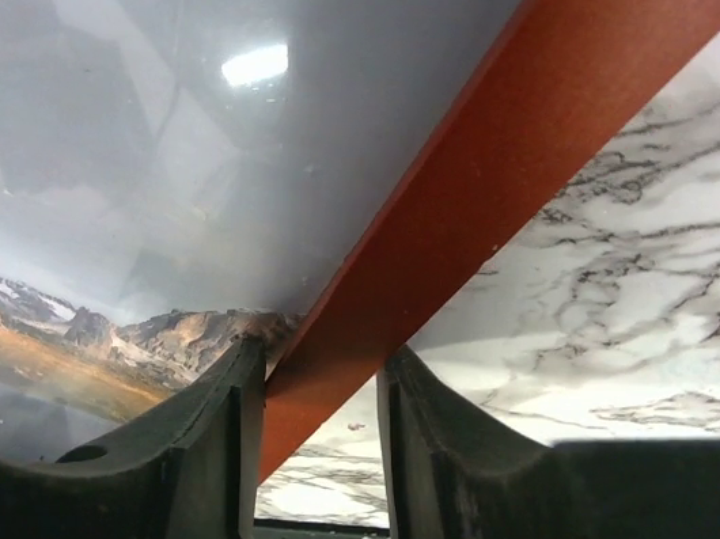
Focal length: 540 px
The photo places the spot at (434, 235) at a depth of 0.10 m.
The photo places the red rail seen at (492, 128) at a depth of 0.09 m.
From the viewpoint of this photo, the spot at (277, 57) is 0.09 m away.
Comparing how far the spot at (520, 71) and the spot at (458, 315) are from the camera, the nearer is the spot at (520, 71).
The spot at (87, 185) has a depth from the camera of 0.12 m.
